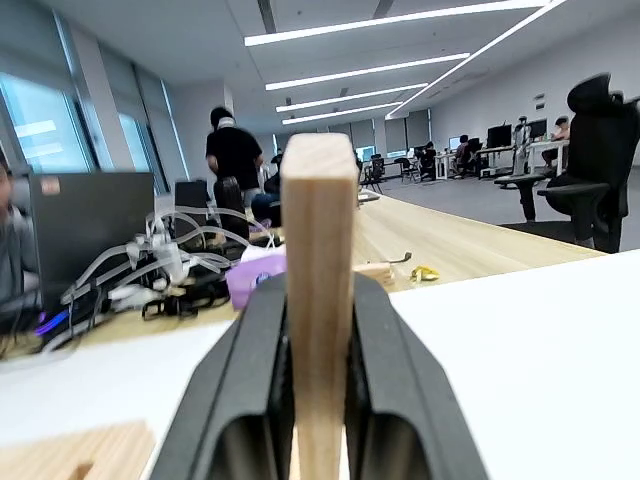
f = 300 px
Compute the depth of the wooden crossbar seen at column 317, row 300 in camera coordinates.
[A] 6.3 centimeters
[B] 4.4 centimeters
A
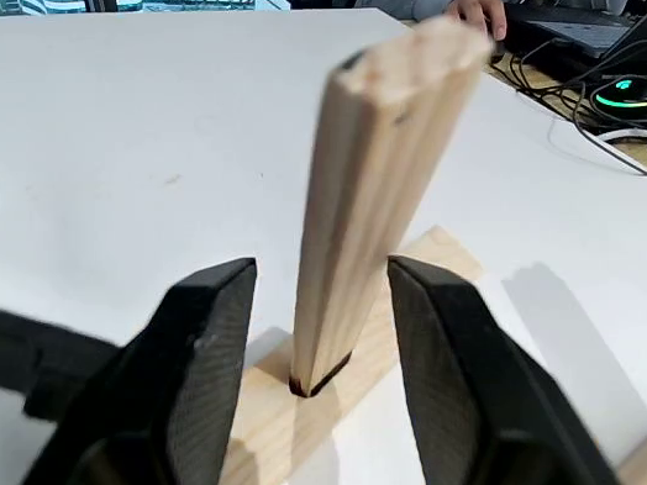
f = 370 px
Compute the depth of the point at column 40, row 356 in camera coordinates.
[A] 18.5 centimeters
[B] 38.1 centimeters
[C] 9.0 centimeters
C
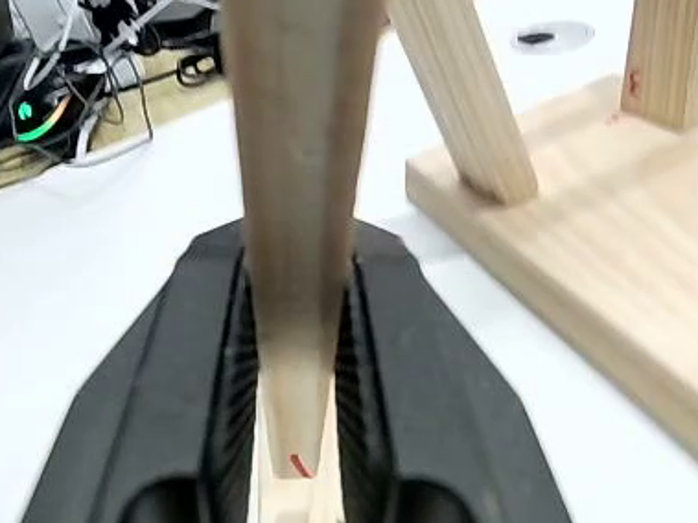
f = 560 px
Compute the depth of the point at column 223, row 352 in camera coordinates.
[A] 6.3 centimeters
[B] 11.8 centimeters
A
